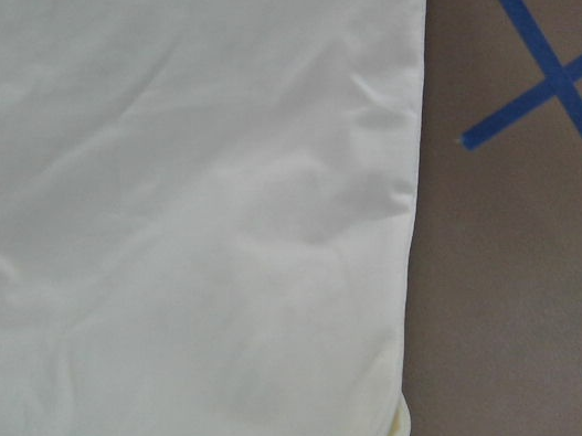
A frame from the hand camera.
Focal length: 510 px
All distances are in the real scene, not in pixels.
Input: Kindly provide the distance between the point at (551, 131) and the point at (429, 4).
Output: I get 9.0 centimetres.
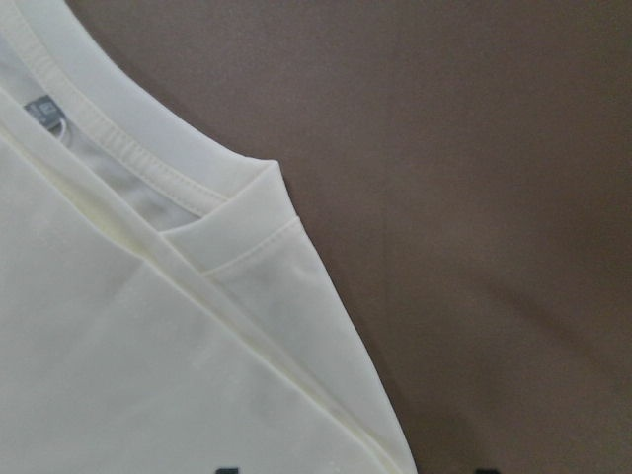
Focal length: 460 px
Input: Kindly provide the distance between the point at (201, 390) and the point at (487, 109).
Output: I get 14.9 centimetres.
